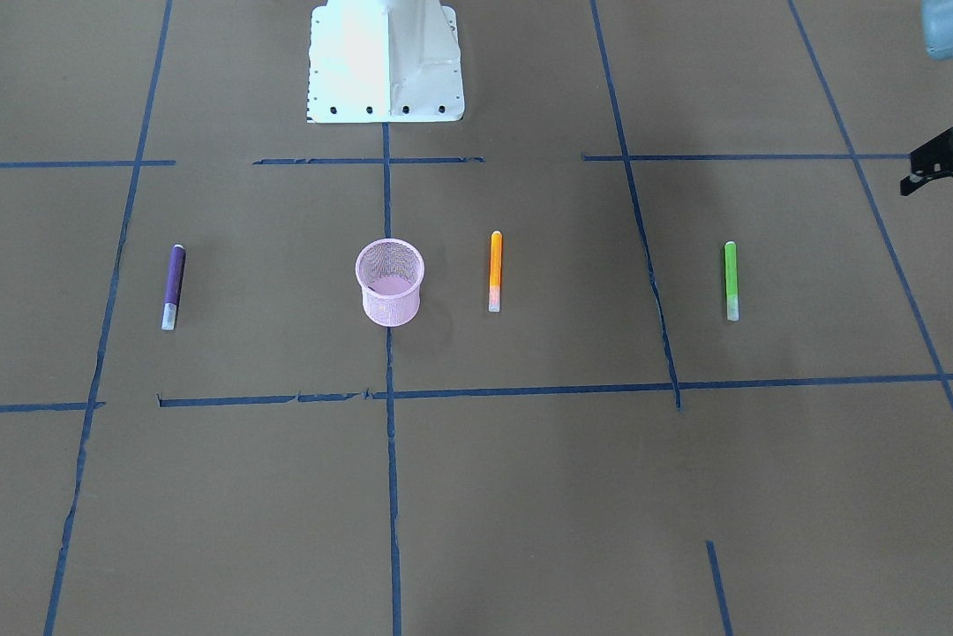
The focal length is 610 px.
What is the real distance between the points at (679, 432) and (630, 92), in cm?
60.7
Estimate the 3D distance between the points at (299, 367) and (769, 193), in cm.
80.9
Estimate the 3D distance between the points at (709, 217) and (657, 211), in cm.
8.2
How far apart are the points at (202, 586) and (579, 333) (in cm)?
59.4
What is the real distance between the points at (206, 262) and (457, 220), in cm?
38.6
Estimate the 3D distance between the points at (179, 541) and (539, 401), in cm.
49.5
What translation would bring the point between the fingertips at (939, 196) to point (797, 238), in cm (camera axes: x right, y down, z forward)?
-5.4, 2.5, 20.6
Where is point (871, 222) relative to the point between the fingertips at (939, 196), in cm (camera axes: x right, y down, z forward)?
7.8, -0.5, 22.6
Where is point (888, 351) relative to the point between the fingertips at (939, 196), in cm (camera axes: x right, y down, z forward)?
3.4, 19.9, 13.1
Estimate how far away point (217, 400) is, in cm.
81.9
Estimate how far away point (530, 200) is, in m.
0.974
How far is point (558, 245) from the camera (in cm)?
94.4
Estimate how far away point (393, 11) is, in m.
0.915
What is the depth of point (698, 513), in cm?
78.5
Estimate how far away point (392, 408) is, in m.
0.826
